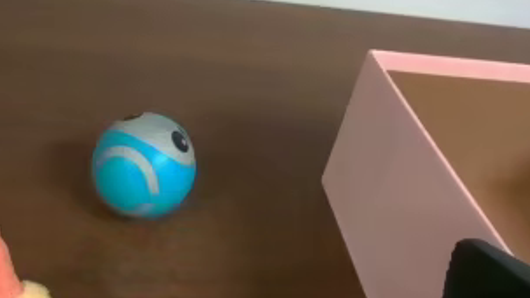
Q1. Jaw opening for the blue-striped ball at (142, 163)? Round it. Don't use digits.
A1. Five centimetres.

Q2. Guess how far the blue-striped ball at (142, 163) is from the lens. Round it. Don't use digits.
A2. Thirty centimetres.

